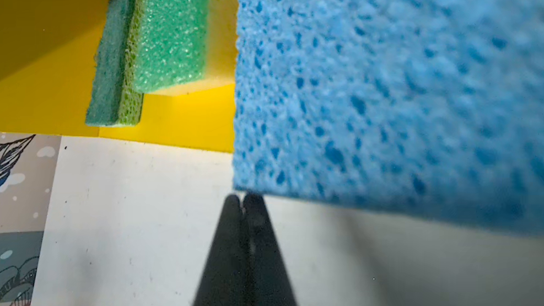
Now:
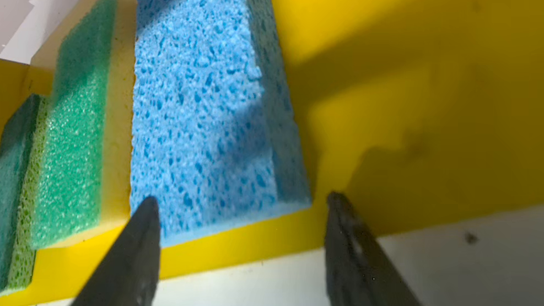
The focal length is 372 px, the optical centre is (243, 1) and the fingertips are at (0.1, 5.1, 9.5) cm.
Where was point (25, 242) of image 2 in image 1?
[131, 84]
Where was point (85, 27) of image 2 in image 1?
out of view
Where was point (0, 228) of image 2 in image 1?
[110, 67]
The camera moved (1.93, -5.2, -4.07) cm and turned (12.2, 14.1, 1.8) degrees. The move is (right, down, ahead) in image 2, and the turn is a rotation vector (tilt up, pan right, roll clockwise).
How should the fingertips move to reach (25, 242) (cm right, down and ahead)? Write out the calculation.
Same point in image 1: (131, 84)
Lens distortion: small, but non-square pixels can throw off triangulation
Estimated depth ≈ 23.1 cm
Right of the camera ≈ -13.6 cm
Down from the camera ≈ 14.0 cm
From the fingertips = (right, down, depth) - fingertips = (-13.6, 14.0, 23.1) - (0.1, 5.1, 9.5) = (-13.7, 8.9, 13.6) cm
Would the fingertips close on that exact spot? no
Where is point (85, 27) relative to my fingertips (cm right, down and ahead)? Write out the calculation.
Same point in image 1: out of view, so can't triangulate
Estimated depth ≈ 22.6 cm
Right of the camera = (x - centre x) · depth / focal length = (85 - 243) · 22.6 / 372 = -9.6 cm
Down from the camera = (y - centre y) · depth / focal length = (27 - 1) · 22.6 / 372 = 1.6 cm
From the fingertips = (right, down, depth) - fingertips = (-9.6, 1.6, 22.6) - (0.1, 5.1, 9.5) = (-9.7, -3.5, 13.1) cm
Would the fingertips close on that exact spot? no
